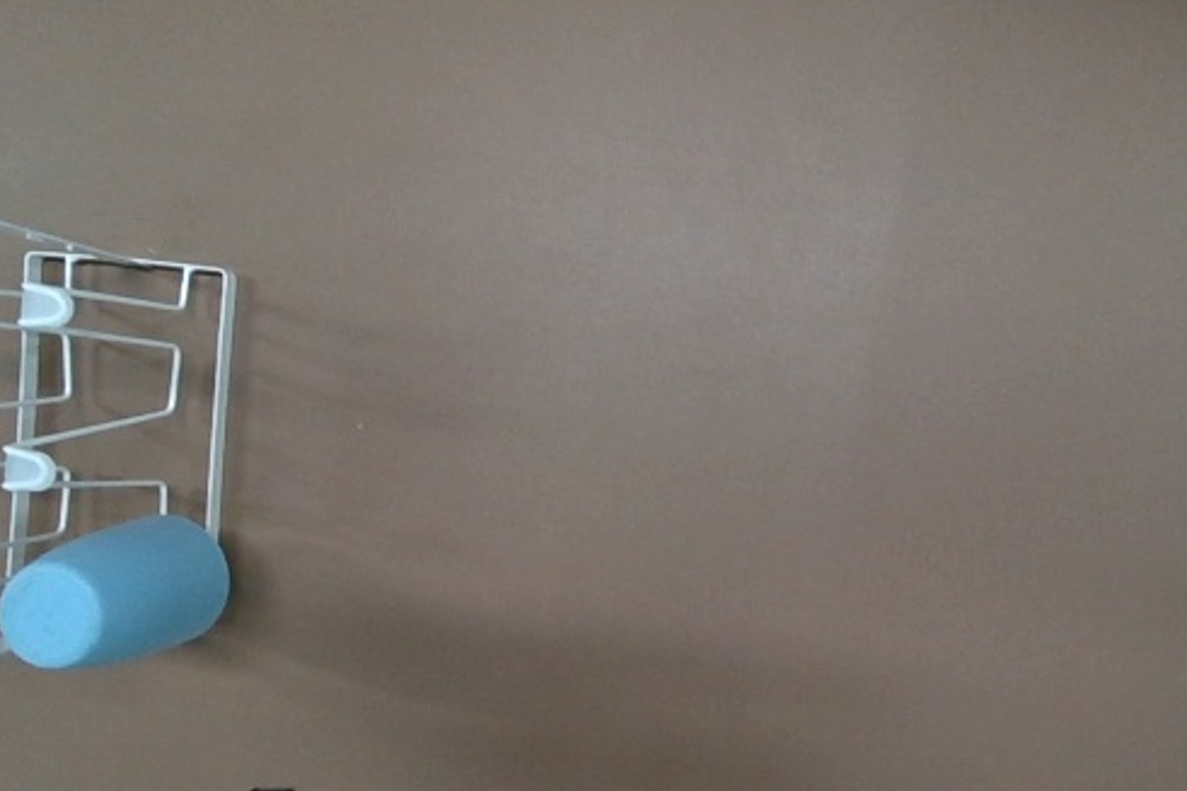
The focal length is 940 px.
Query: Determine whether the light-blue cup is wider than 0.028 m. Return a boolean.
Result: true
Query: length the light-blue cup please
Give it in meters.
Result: ~0.126 m
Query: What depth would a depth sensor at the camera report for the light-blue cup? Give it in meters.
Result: ~0.481 m
